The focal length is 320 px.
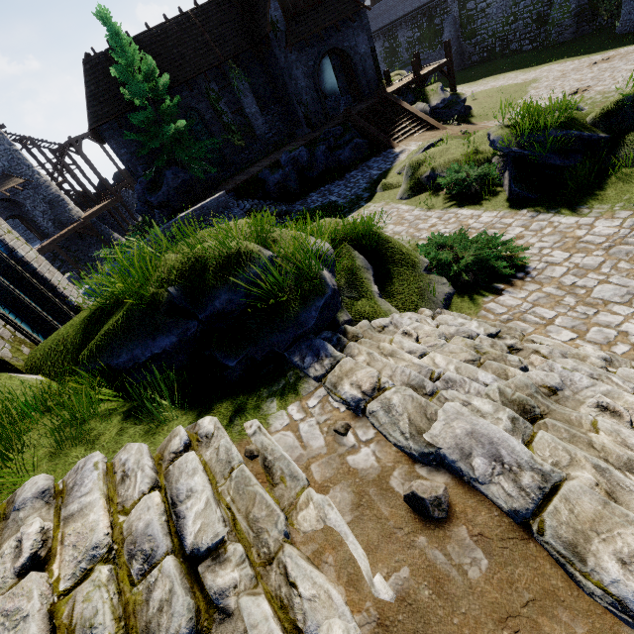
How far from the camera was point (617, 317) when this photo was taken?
4805 millimetres

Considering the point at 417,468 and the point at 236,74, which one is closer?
the point at 417,468

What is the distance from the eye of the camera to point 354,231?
6.91 m

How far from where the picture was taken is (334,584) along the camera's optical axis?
2.08 m

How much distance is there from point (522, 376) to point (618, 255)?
445 cm

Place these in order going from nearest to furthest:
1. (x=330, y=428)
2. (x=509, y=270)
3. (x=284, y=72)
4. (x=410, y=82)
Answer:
(x=330, y=428)
(x=509, y=270)
(x=284, y=72)
(x=410, y=82)

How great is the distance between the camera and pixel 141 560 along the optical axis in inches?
86.1

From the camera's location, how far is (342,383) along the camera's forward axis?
3584 millimetres

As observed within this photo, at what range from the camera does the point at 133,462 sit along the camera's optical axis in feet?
9.61

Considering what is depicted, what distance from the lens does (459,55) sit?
129 ft

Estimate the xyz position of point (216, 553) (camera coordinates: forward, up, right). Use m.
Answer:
(2.21, -1.64, -0.70)

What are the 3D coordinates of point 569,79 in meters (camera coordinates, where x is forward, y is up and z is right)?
(21.17, 15.85, 16.84)

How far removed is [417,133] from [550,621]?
22360mm

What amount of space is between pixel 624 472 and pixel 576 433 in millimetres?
370

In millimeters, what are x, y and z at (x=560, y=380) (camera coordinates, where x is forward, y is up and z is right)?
(3412, -688, 2618)

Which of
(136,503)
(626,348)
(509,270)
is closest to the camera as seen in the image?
(136,503)

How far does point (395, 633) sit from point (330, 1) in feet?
92.2

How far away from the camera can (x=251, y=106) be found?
22.7 m

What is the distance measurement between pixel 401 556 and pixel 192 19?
2912 cm

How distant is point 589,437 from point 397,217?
10.0 meters

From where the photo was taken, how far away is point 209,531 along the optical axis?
226cm

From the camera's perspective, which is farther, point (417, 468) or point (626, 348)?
point (626, 348)

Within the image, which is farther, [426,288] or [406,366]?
[426,288]
